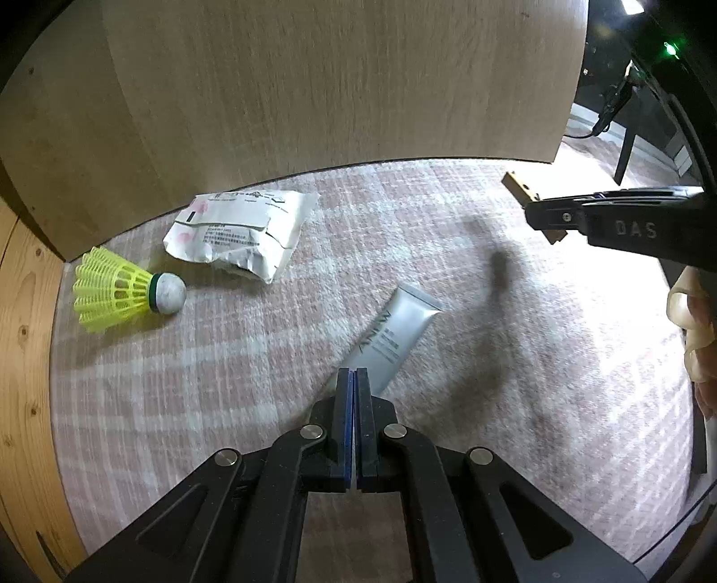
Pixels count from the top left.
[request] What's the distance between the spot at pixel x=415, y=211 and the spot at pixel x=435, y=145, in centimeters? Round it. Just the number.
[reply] 8
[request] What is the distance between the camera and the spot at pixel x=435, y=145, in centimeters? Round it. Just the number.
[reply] 20
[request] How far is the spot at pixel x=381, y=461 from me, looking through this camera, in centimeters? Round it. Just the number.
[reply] 7
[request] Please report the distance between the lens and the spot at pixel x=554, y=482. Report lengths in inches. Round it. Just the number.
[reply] 4
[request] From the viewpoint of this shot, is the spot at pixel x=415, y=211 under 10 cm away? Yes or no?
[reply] no
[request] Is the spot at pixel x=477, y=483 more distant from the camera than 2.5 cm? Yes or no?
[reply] yes
